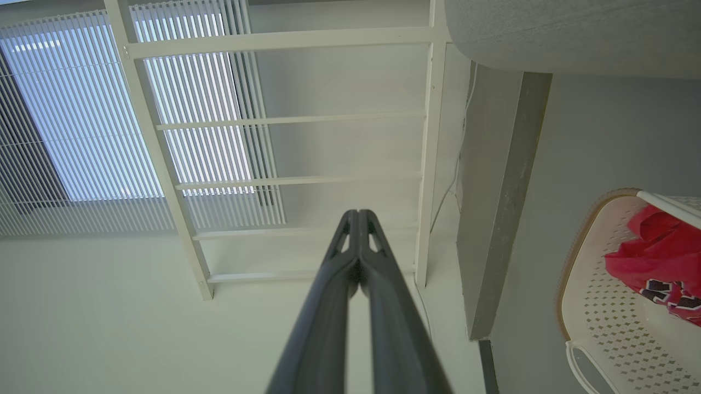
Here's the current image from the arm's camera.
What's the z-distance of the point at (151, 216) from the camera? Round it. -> roughly 119cm
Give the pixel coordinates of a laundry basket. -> (613, 329)
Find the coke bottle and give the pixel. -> This photo doesn't show any coke bottle.
